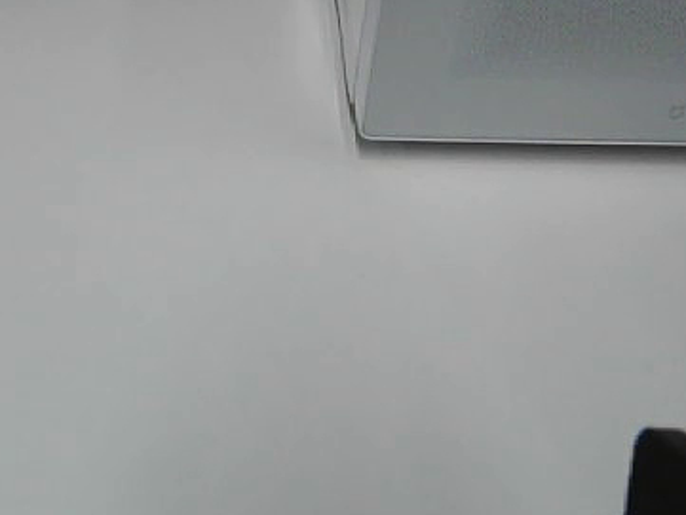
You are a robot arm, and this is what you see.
Query: camera to pixel (681, 382) longer than camera to pixel (278, 152)?
Result: No
Query: Does the camera see pixel (111, 139) at a greater distance than pixel (145, 306)?
Result: Yes
Query: How far from the camera would you say pixel (19, 181) is? A rough figure will do.
Result: About 502 mm
Query: What is the depth value of pixel (601, 54)? A rough figure will do.
Result: About 489 mm
